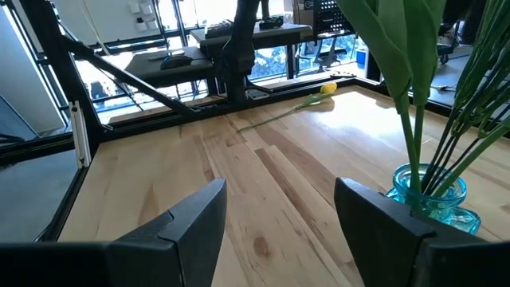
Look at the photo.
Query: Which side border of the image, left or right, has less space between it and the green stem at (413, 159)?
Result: right
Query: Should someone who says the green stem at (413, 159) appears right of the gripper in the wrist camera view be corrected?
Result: no
